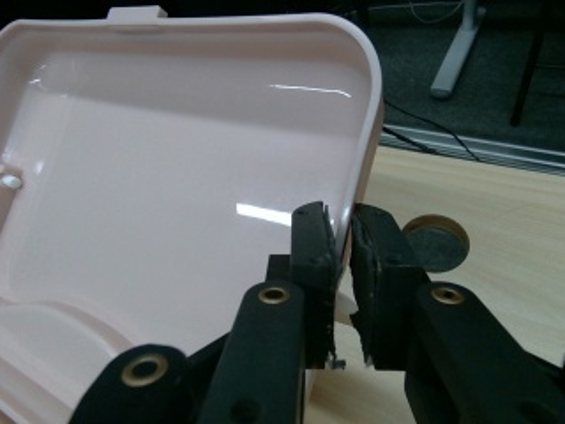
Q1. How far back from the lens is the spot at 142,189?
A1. 20.3 centimetres

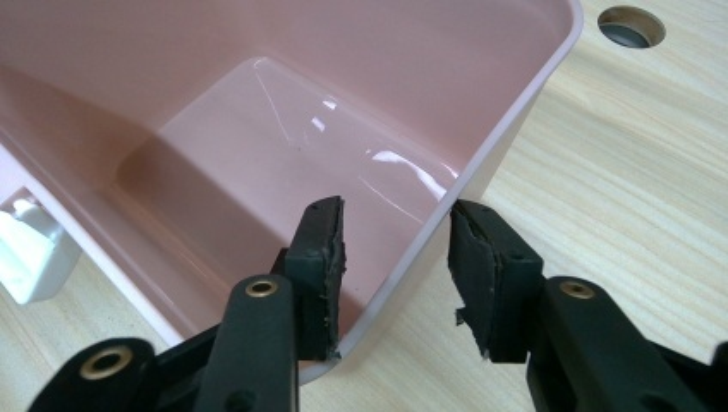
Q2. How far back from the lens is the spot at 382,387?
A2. 18.8 centimetres

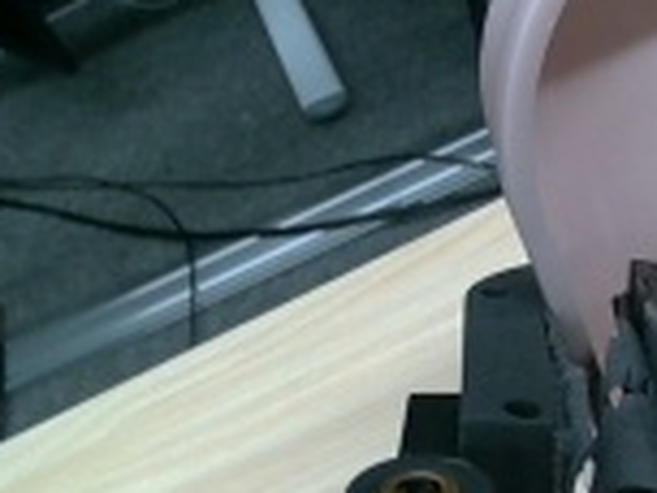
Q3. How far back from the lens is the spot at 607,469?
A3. 8.5 centimetres

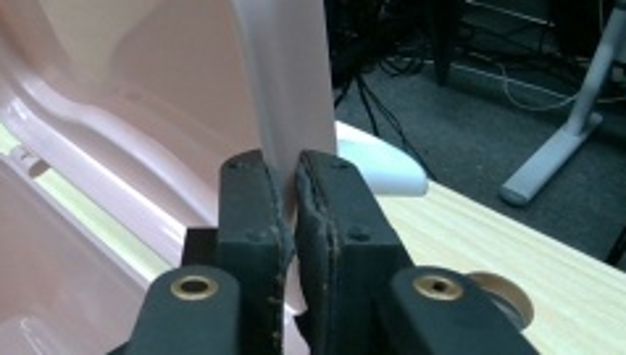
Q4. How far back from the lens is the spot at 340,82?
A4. 180.0 centimetres

